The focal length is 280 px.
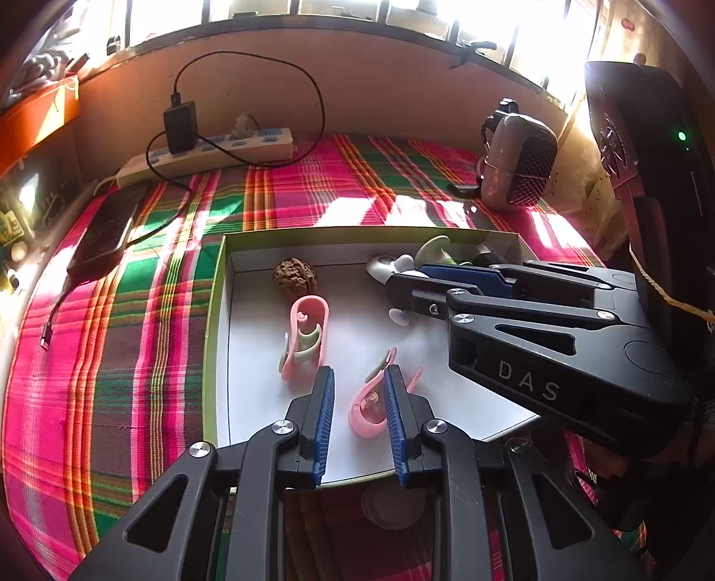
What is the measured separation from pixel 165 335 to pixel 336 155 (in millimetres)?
313

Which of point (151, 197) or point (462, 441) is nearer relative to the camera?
point (462, 441)

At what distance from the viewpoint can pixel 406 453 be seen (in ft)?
0.234

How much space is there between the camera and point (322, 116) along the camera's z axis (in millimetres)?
381

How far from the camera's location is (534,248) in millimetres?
272

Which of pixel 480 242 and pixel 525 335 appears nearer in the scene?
pixel 525 335

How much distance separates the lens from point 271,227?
0.729 feet

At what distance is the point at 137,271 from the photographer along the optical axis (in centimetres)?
17.2

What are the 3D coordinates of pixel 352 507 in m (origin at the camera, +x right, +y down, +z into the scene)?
(-0.002, 0.098, 0.107)

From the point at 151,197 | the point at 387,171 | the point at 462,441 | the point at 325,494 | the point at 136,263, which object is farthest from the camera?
the point at 387,171

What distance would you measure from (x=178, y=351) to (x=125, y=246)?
0.449 ft

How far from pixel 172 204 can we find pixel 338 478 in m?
0.298

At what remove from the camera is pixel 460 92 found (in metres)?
0.379

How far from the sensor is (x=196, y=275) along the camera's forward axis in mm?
178

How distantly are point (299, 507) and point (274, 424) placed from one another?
0.211 feet

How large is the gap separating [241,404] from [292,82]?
44.4cm

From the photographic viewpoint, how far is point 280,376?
0.467 feet

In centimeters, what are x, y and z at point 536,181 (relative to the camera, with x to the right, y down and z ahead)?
(23.2, -15.9, 27.6)

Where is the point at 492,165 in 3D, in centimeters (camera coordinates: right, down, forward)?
(16.0, -16.4, 26.8)

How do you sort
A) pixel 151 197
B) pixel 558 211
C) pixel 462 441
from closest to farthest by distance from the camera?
pixel 462 441
pixel 151 197
pixel 558 211

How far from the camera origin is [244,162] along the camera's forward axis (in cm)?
28.5

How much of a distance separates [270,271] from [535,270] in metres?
0.168

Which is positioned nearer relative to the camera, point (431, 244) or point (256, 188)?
point (431, 244)
